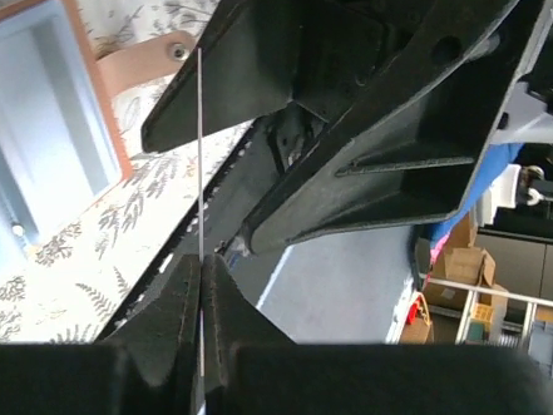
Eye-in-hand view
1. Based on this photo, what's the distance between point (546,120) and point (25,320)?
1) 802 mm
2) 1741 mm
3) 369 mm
3)
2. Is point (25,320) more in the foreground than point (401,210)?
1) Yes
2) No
2)
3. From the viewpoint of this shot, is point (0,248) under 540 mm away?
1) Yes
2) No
1)
